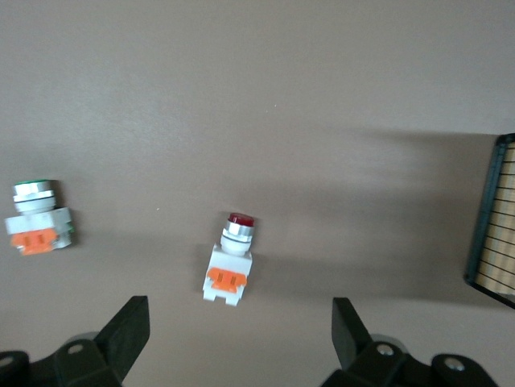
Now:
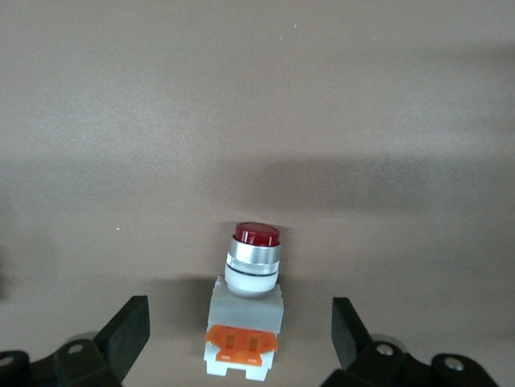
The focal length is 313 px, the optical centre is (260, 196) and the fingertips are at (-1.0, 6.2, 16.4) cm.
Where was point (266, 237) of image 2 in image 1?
[247, 221]
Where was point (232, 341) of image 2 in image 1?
[221, 277]
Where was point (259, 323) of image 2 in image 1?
[237, 268]
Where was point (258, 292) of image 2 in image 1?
[238, 251]
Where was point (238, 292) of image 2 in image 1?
[227, 250]
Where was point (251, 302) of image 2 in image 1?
[234, 256]
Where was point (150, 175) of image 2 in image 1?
[181, 179]
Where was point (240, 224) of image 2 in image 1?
[232, 213]
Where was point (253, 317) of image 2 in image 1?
[234, 264]
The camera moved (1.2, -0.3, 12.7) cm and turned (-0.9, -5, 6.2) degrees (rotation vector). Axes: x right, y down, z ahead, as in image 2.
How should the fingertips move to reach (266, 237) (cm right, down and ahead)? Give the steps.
Match in image 1: (247, 221)
Lens distortion: small
With the camera's turn undone = (247, 221) rotated by (0.9, 5, -6.2) degrees = (277, 216)
Disparity in y = 216 − 237 = -21 px
Pixels from centre = 216 − 196 = 20 px
Depth = (focal length × move down − pixels from centre × move ahead) ÷ disparity = (313 × (-0.3) − 20 × 12.7) ÷ (-21) = (-93.9 − 254) ÷ (-21) = -347.9 ÷ (-21) = 16.6 cm
Right of the camera = (x − centre x) × depth ÷ focal length = (266 − 260) × 16.6 ÷ 313 = 0.3 cm
Down from the camera = (y − centre y) × depth ÷ focal length = (237 − 196) × 16.6 ÷ 313 = 2.2 cm
From the fingertips = (right, down, depth) − fingertips = (0.3, 2.2, 16.6) − (-1.0, 6.2, 16.4) = (1.3, -4.0, 0.2) cm
Between the fingers? no
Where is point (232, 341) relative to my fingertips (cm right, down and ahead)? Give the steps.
Match in image 1: (221, 277)
Lens distortion: small
With the camera's turn undone = (221, 277) rotated by (0.9, 5, -6.2) degrees = (257, 274)
Disparity in y = 274 − 341 = -67 px
Pixels from centre = 274 − 196 = 78 px
Depth = (focal length × move down − pixels from centre × move ahead) ÷ disparity = (313 × (-0.3) − 78 × 12.7) ÷ (-67) = (-93.9 − 990.6) ÷ (-67) = -1084.5 ÷ (-67) = 16.2 cm
Right of the camera = (x − centre x) × depth ÷ focal length = (232 − 260) × 16.2 ÷ 313 = -1.4 cm
Down from the camera = (y − centre y) × depth ÷ focal length = (341 − 196) × 16.2 ÷ 313 = 7.5 cm
From the fingertips = (right, down, depth) − fingertips = (-1.4, 7.5, 16.2) − (-1.0, 6.2, 16.4) = (-0.4, 1.3, -0.2) cm
Between the fingers? maybe
